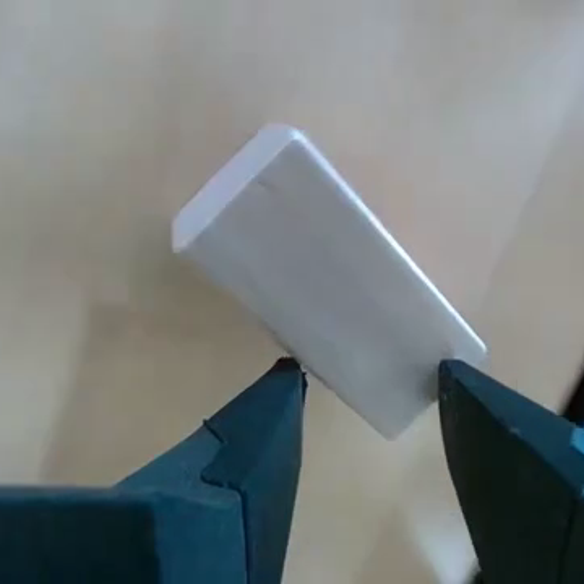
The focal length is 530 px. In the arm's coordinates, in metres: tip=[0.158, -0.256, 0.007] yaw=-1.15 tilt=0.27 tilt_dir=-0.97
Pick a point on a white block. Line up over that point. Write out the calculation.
White block: at (326, 300)
Where the gripper would land: (363, 389)
Offset right in the picture ≈ -0.011 m
Offset up in the picture ≈ 0.025 m
Picture right, in the arm's axes = (cos(yaw), sin(yaw)) = (cos(-1.15), sin(-1.15)) = (0.408, -0.913)
Picture up, in the arm's axes = (-sin(yaw), cos(yaw)) = (0.913, 0.408)
Move = offset right × picture right + offset up × picture up = -0.011 × (0.408, -0.913) + 0.025 × (0.913, 0.408) = (0.018, 0.020) m
Target = tip + move = (0.158, -0.256) + (0.018, 0.020) = (0.176, -0.236) m
Length of the move = √(0.018² + 0.020²) = 0.027 m
Already lined up (within 0.02 m)? 0.027 ≥ 0.02, so no
